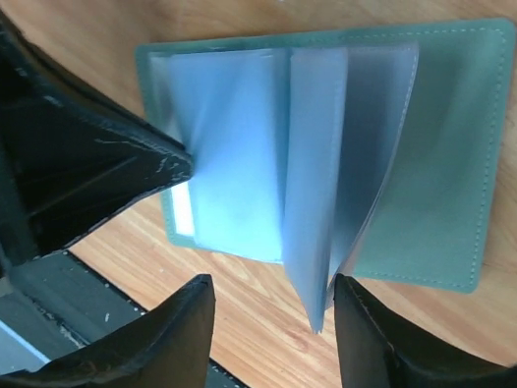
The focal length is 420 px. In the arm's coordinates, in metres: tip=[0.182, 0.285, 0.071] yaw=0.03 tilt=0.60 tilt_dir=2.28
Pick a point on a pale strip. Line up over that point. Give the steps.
Pale strip: pixel (180, 211)
Going straight down, the gripper lands at: (302, 246)
Error right in the image ≈ -0.078 m
Error up in the image ≈ -0.004 m
Image right, in the arm's axes = (cos(yaw), sin(yaw)) = (cos(0.03), sin(0.03)) = (1.000, 0.030)
Image up, in the arm's axes = (-sin(yaw), cos(yaw)) = (-0.030, 1.000)
Move = error right · image right + error up · image up = -0.078 · (1.000, 0.030) + (-0.004) · (-0.030, 1.000) = (-0.078, -0.006) m
Goal = tip + move = (0.182, 0.285) + (-0.078, -0.006) = (0.104, 0.279) m
Distance to move = √((-0.078)² + (-0.006)²) = 0.078 m
Lined up before moving (within 0.02 m)? 0.078 ≥ 0.02, so no
